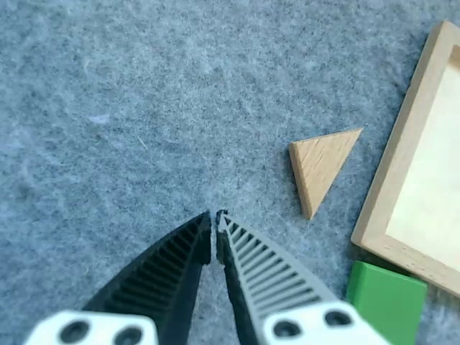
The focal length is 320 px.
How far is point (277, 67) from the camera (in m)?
0.15
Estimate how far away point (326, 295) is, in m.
0.08
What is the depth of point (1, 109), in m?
0.13
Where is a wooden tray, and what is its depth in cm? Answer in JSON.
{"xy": [407, 224], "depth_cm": 15.2}
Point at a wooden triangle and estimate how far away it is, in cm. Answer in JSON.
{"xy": [318, 157], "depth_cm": 14.0}
